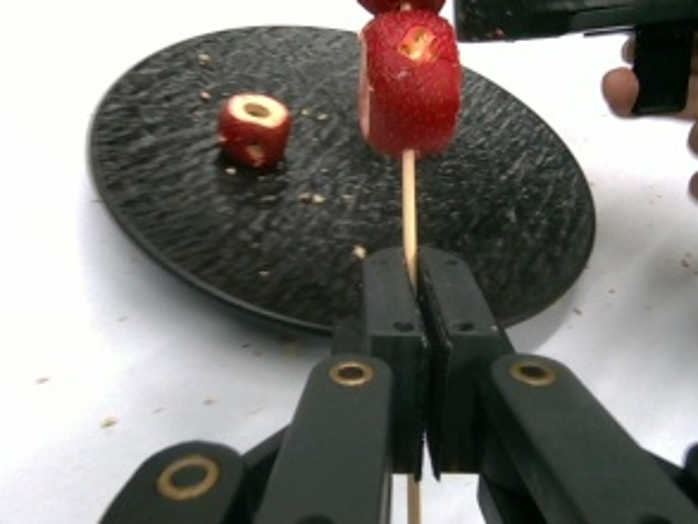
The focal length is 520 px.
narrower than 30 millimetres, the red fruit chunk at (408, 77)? yes
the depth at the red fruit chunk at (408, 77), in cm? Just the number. 8.5
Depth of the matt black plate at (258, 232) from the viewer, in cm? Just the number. 18.5
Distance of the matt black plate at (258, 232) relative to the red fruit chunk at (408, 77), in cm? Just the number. 11.1
